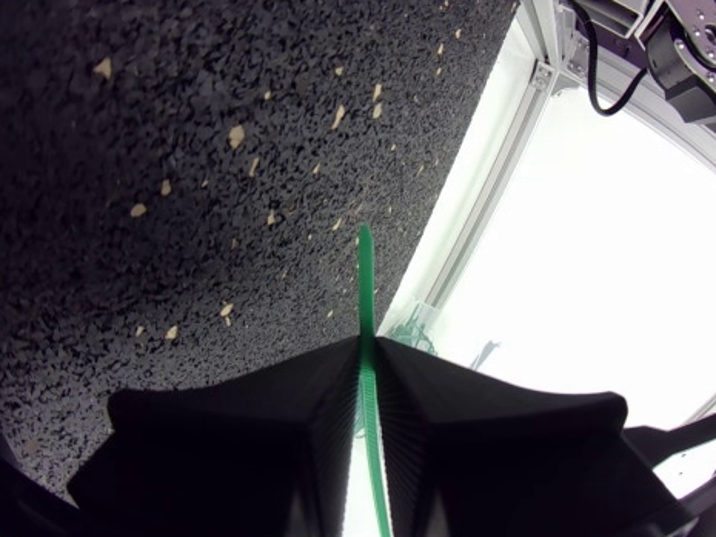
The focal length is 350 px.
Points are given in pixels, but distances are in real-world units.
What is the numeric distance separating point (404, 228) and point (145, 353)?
18.0cm

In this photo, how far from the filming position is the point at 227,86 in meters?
0.06

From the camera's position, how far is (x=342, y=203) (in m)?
0.14

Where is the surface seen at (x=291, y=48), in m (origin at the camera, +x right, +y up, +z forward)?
(-0.016, 0.050, 0.068)

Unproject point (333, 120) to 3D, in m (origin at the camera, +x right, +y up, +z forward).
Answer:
(-0.008, 0.044, 0.099)

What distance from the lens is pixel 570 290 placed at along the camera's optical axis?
59.3cm

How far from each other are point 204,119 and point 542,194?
24.50 inches

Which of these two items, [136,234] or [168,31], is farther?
[136,234]

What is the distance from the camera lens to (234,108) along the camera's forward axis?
0.217 feet

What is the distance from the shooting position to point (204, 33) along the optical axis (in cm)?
4.8

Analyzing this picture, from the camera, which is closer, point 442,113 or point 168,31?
point 168,31

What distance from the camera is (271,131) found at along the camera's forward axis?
3.16 inches

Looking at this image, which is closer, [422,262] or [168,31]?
[168,31]

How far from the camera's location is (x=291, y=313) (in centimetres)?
15.2

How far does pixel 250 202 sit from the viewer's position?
0.294 ft

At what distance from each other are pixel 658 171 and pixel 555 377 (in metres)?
0.49

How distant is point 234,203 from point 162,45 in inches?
1.82

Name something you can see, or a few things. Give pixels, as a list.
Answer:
- strip (367,302)
